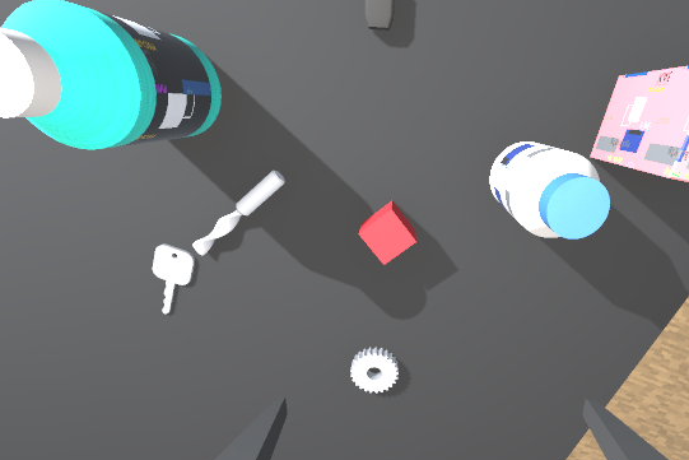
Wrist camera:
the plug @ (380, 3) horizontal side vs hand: left
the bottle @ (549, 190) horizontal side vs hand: right
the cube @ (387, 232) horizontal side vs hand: left
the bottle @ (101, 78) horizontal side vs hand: left
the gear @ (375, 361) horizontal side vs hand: left
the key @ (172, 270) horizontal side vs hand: left
